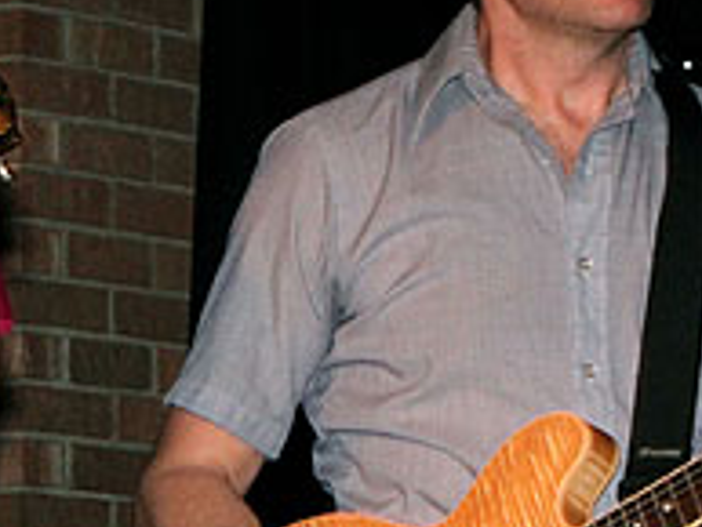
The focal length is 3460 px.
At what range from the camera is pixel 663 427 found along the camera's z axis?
14.6 feet

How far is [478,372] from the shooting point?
459 cm

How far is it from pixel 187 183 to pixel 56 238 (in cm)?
52

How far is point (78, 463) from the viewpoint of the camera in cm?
764

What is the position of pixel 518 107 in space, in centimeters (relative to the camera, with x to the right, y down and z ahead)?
(23, -21, 477)

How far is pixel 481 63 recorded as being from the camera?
4862 mm

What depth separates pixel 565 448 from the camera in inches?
174

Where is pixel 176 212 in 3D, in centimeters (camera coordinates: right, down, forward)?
(-40, -12, 802)

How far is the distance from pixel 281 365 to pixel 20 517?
286 cm

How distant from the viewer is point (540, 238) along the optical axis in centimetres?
466

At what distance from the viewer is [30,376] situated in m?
7.55

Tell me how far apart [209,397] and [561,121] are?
62cm

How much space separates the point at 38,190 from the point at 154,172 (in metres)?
0.43

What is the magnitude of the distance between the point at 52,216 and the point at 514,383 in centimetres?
321

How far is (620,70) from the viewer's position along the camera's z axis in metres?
4.78

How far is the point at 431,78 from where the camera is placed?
487 cm

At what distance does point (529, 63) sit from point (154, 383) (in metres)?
3.19

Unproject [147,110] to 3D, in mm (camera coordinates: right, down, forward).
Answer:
(-468, -351, 7953)
